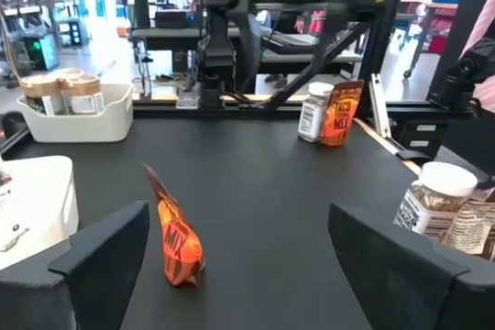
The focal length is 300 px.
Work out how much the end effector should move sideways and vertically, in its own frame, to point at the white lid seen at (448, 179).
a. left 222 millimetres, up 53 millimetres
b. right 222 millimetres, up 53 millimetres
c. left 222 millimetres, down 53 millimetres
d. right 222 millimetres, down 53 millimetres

d

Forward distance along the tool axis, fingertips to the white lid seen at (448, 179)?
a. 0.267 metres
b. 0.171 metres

b

